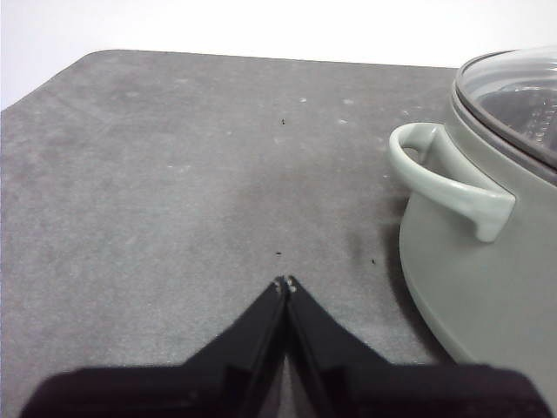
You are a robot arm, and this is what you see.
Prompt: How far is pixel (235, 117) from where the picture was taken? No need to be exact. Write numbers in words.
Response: twenty inches

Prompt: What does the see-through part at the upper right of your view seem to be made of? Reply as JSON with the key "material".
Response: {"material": "glass or clear plastic"}

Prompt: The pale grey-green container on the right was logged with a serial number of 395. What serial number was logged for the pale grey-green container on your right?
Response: Its logged serial number is 395.

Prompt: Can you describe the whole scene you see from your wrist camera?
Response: I see a mottled grey, flat surface with a few small dark specks, against a white background. On the right is part of a large pale grey-green pot-like container with a looped handle and a transparent cover. My dark gripper shows at the bottom of the view.

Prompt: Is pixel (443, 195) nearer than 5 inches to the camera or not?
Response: no

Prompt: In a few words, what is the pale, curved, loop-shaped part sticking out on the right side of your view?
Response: A pot's side handle

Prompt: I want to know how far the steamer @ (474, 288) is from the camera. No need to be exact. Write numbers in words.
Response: eight inches

